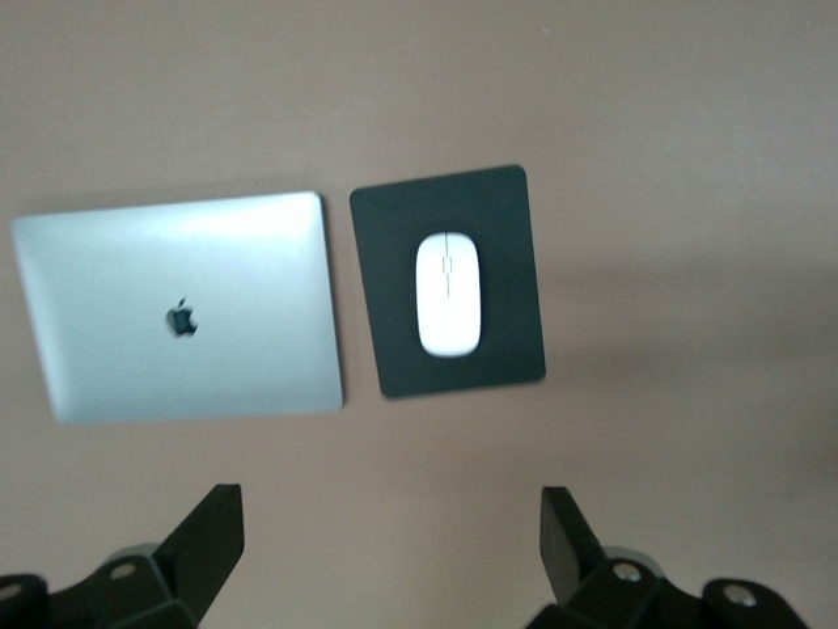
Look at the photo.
- need to line the fingers up with the white mouse at (447, 256), which way, left or right?
[1] right
[2] left
- 1
- Could you work out how far sideways the hand has to go to line up with the silver laptop at (176, 311)?
[1] 9.2 inches left
[2] 9.2 inches right
- 1
- How far is the silver laptop at (176, 311) from where the picture was taken?
[1] 19.5 inches
[2] 9.3 inches
[3] 41.0 inches
- 1
- how far do the fingers have to go forward to get to the white mouse at (447, 256)
[1] 7.9 inches
[2] 5.1 inches
[3] 12.2 inches
[4] 18.8 inches
- 3
- I'm the arm. In my wrist camera, how far is the silver laptop at (176, 311) above or below where I'm pointing?
[1] 1.6 inches down
[2] 1.6 inches up
- 2
